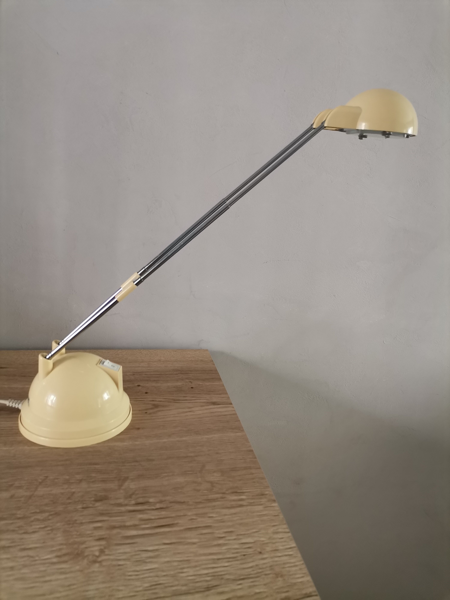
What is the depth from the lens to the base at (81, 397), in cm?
51.3
